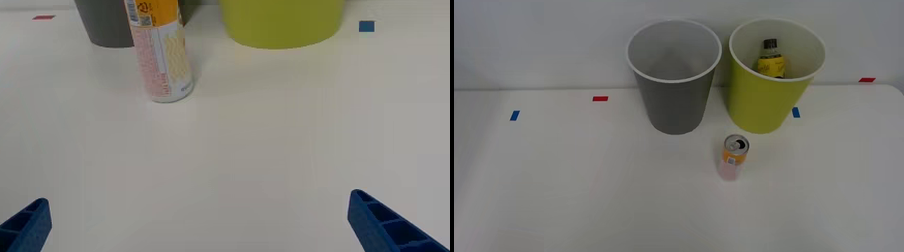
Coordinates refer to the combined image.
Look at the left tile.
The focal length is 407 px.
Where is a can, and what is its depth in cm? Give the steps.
Position in the image: (159, 34)
Endpoints: (133, 39), (183, 30)
Span in the image = √((183 − 133)² + (39 − 30)²) = 51 px
Actual span ≈ 5.2 cm
Distance from the camera = focal length × actual span ÷ span in the image = 407 × 5.2 ÷ 51 = 41.5 cm
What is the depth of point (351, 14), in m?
0.574
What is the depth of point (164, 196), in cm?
31.4
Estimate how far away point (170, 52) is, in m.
0.404
